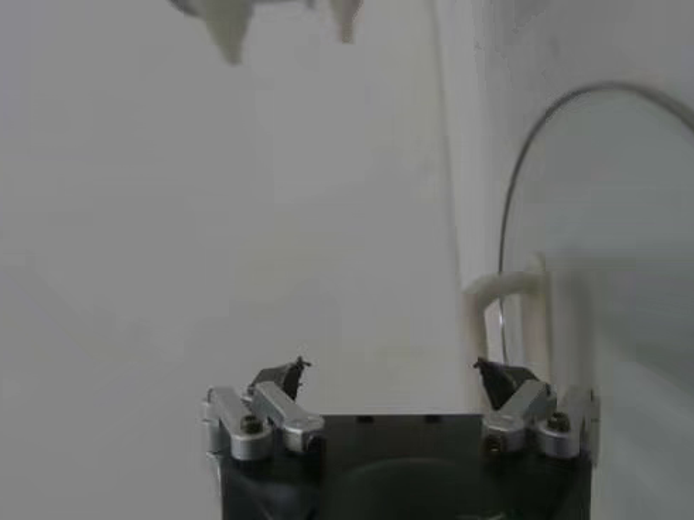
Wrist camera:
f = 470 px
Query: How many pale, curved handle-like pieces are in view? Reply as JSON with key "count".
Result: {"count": 1}
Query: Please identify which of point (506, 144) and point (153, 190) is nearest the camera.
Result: Point (506, 144) is in front.
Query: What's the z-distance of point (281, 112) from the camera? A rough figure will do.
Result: 60 cm or so.
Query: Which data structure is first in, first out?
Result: A queue
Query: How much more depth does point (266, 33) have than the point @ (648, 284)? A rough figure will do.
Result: It's 38 cm deeper.
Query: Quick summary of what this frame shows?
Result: A black gripper with silver linkages and dark fingertips faces a plain whitish surface, with a pale curved handle-like piece and a thin curved wire or edge on the right.
